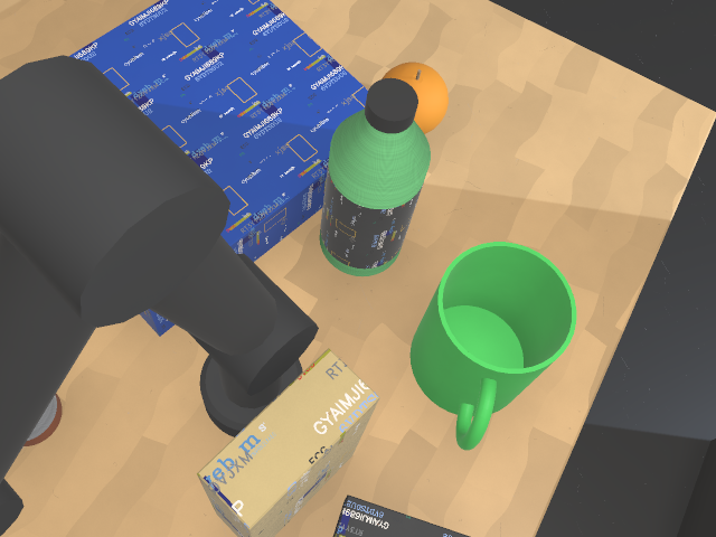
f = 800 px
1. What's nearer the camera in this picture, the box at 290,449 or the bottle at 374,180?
It's the box.
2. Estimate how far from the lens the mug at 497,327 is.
Somewhere near 60.7 centimetres.
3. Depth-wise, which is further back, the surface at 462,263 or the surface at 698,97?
The surface at 698,97 lies farther out.
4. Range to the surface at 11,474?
Looks like 53.5 centimetres.
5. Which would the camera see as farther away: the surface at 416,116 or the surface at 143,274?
The surface at 416,116 is deeper.
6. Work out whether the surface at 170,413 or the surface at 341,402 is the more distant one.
The surface at 170,413 is further away.
